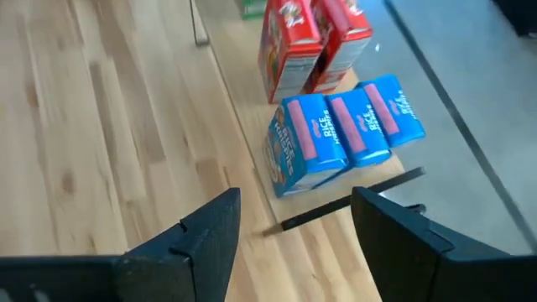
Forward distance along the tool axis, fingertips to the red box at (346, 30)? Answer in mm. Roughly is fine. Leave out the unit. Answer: 213
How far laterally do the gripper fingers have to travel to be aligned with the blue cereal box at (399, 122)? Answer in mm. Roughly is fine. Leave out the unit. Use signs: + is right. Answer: 106
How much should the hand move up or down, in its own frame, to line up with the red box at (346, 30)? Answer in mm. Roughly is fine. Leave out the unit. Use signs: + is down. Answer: -74
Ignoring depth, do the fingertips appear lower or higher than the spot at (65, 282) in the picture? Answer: higher
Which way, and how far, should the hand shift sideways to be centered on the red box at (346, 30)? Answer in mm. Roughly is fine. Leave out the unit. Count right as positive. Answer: 64
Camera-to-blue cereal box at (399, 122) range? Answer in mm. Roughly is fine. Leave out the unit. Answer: 252
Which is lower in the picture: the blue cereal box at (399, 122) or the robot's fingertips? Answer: the robot's fingertips
